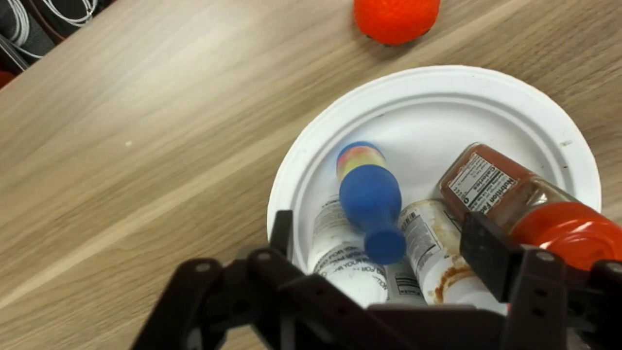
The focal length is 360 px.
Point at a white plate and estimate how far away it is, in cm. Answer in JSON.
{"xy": [428, 110], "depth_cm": 22.6}
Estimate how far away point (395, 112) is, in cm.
22.4
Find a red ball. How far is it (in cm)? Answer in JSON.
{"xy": [394, 21], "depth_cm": 18.2}
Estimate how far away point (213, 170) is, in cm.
25.5
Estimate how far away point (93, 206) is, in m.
0.269
